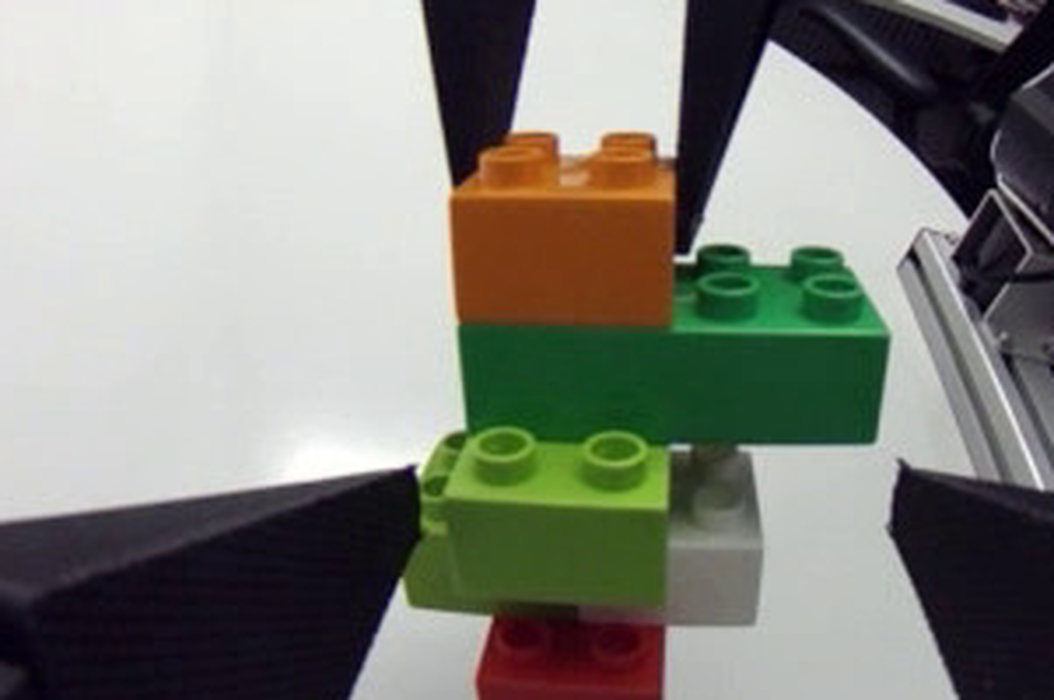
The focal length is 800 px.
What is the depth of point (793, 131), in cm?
66.4
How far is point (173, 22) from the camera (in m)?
0.50
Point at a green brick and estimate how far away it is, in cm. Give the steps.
Location: (558, 509)
Opposite edges: (442, 512), (666, 520)
Span in the image = sqrt((666 - 442)^2 + (520 - 512)^2) = 224 px
Actual span: about 3.1 cm
Depth = focal length * actual span / span in the image = 800 * 3.1 / 224 = 11.1 cm
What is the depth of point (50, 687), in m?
0.04
